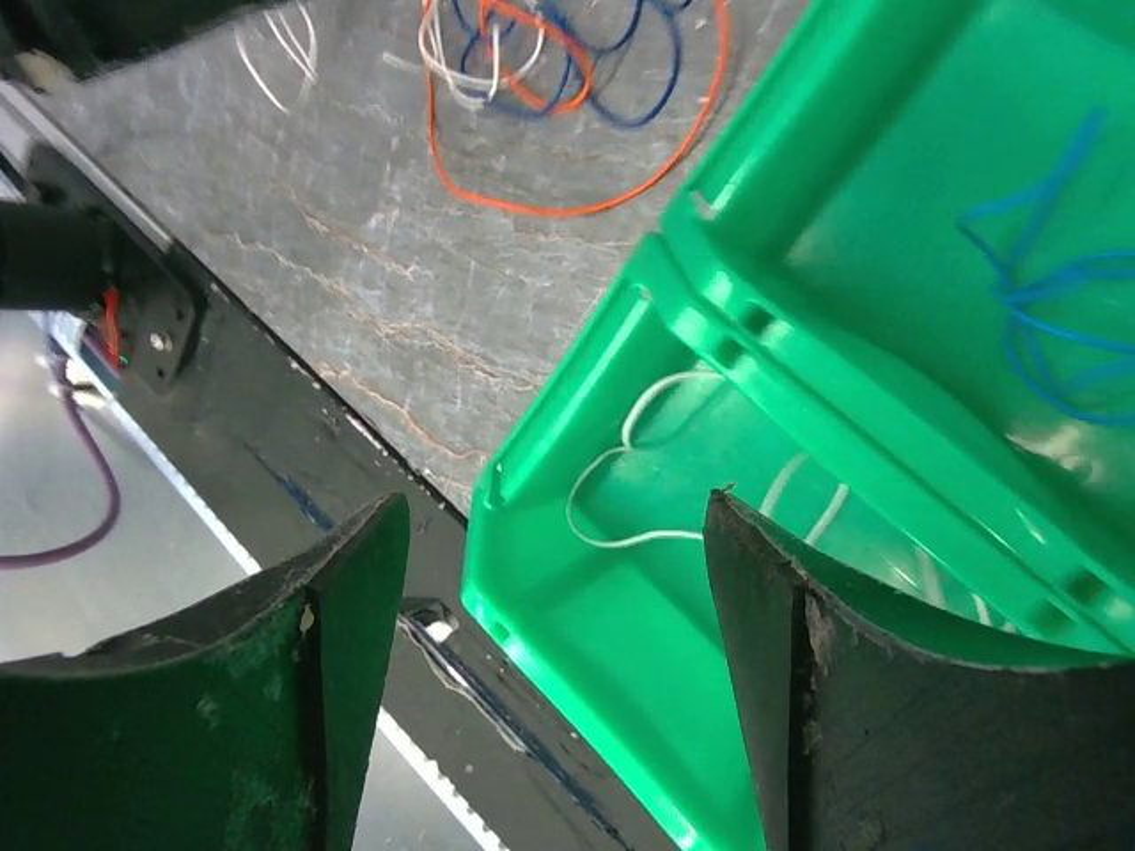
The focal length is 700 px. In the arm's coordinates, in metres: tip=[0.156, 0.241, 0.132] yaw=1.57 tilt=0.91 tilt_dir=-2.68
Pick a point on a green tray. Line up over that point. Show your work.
Green tray: at (841, 300)
Where the gripper would land: (717, 447)
Offset right in the picture ≈ 0.041 m
Offset up in the picture ≈ 0.050 m
Picture right, in the arm's axes = (cos(yaw), sin(yaw)) = (cos(1.57), sin(1.57)) = (0.001, 1.000)
Picture up, in the arm's axes = (-sin(yaw), cos(yaw)) = (-1.000, 0.001)
Move = offset right · picture right + offset up · picture up = 0.041 · (0.001, 1.000) + 0.050 · (-1.000, 0.001) = (-0.050, 0.041) m
Goal = tip + move = (0.156, 0.241) + (-0.050, 0.041) = (0.106, 0.282) m
Length of the move = √((-0.050)² + 0.041²) = 0.065 m
Lined up already (within 0.02 m)? 0.065 ≥ 0.02, so no
